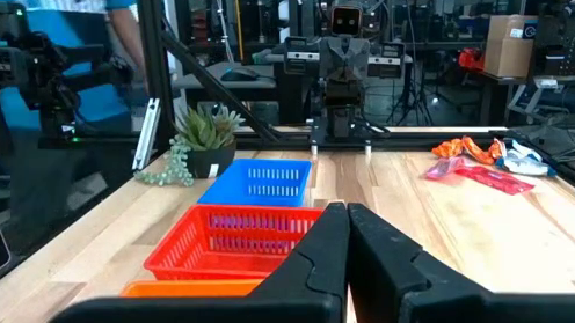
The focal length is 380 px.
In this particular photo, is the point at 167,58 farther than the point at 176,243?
Yes

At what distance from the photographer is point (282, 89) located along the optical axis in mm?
1237

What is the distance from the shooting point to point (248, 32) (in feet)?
11.664

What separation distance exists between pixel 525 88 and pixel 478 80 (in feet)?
1.314

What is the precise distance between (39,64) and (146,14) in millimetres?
230

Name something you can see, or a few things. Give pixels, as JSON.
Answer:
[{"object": "blue shirt", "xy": [87, 16]}]

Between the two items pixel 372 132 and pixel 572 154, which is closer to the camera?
pixel 572 154

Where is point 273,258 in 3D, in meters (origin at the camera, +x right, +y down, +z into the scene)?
(-0.015, 0.105, 0.412)

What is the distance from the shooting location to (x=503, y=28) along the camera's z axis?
7.200 feet

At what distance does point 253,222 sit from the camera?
0.416m

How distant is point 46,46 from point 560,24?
2.414 m

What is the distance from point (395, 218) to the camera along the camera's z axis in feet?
1.631

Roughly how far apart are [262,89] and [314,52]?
66.2 centimetres

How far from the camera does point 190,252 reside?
40.3 centimetres

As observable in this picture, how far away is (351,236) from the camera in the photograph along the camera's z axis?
8.4cm

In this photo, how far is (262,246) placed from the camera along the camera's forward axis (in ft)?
1.374

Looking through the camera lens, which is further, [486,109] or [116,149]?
[486,109]

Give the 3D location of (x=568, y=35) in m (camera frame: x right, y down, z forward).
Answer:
(1.585, -0.713, 1.982)
